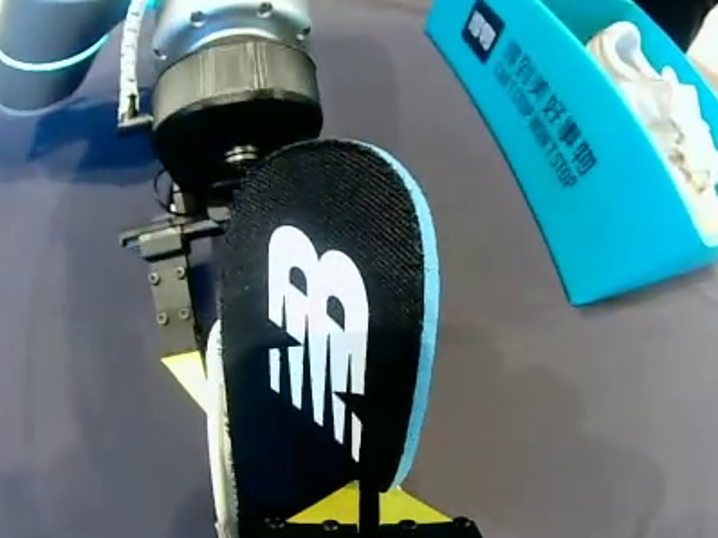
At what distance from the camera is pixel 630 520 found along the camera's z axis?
8.32 inches

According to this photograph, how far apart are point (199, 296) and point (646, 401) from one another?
1.251 ft

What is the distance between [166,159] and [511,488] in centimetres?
28.0

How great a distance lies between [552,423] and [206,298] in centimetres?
26.5

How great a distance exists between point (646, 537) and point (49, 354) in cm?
53.5

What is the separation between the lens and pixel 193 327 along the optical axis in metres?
0.17

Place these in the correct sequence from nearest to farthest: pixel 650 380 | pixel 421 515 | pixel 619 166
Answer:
pixel 421 515 → pixel 619 166 → pixel 650 380

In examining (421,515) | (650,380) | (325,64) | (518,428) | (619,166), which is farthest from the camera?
(325,64)

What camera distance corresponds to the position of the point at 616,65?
312 mm

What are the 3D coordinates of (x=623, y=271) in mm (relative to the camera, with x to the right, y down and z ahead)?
(182, -7, 219)

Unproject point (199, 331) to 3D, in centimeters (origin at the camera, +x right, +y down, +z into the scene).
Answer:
(-8.0, 2.8, 17.6)

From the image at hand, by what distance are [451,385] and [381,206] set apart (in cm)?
18.7

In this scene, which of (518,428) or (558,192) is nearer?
(518,428)

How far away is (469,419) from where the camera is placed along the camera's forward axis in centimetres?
23.3

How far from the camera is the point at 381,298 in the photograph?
3.56 inches

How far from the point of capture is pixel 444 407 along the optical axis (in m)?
0.23

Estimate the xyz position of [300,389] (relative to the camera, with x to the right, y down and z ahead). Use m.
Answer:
(-0.017, 0.035, 0.106)

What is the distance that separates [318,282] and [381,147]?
23.9 centimetres

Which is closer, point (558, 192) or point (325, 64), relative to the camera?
point (558, 192)

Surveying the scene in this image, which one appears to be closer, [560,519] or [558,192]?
[560,519]

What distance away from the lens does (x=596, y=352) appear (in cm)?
26.6

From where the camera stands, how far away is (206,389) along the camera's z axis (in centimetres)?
16.6

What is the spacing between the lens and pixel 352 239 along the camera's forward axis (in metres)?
0.09
